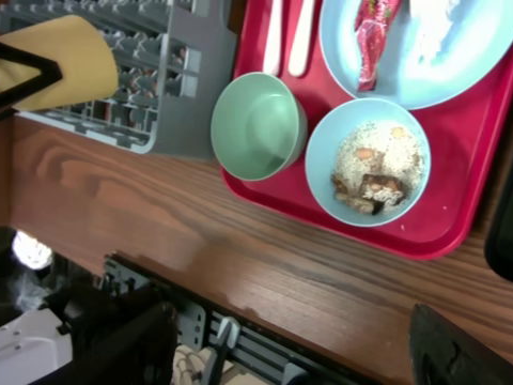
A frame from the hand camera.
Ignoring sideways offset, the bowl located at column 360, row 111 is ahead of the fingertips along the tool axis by 273 mm.
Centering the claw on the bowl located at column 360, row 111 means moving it 66 mm right and 0 mm up.
